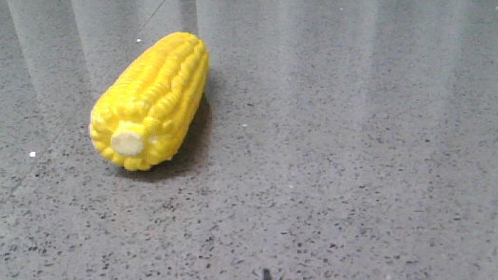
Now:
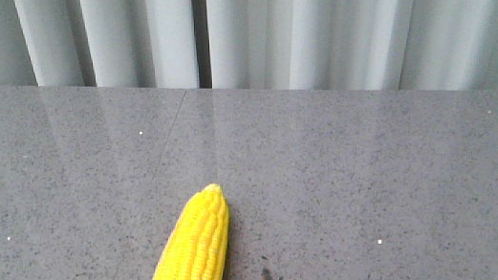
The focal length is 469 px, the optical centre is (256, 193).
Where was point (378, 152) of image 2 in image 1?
[379, 33]
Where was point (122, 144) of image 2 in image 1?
[92, 31]
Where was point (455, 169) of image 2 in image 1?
[466, 43]
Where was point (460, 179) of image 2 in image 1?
[472, 49]
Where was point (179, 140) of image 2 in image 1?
[156, 29]
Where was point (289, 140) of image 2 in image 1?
[279, 28]
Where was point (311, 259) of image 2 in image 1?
[305, 104]
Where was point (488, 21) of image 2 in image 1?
out of view
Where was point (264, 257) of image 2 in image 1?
[250, 104]
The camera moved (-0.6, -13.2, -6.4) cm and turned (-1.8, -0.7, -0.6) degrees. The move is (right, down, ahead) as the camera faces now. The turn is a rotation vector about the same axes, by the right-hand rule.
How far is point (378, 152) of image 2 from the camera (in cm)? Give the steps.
Same point in image 1: (379, 33)
Lens distortion: small
With the camera's turn undone = (379, 33) rotated by (1.8, 0.7, 0.6) degrees = (388, 17)
Shift in y = 17 - 152 = -135 px
Pixels from centre = 17 - 193 = -176 px
Depth = (focal length × move down - pixels from centre × move ahead) / shift = (469 × (-13.2) - (-176) × (-6.4)) / (-135) = (-6190.8 - 1126.4) / (-135) = -7317.2 / (-135) = 54.2 cm
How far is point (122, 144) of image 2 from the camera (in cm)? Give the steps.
Same point in image 1: (92, 31)
Lens distortion: small
With the camera's turn undone = (92, 31) rotated by (1.8, 0.7, 0.6) degrees = (98, 13)
Shift in y = 13 - 144 = -131 px
Pixels from centre = 13 - 193 = -180 px
Depth = (focal length × move down - pixels from centre × move ahead) / shift = (469 × (-13.2) - (-180) × (-6.4)) / (-131) = (-6190.8 - 1152) / (-131) = -7342.8 / (-131) = 56.1 cm
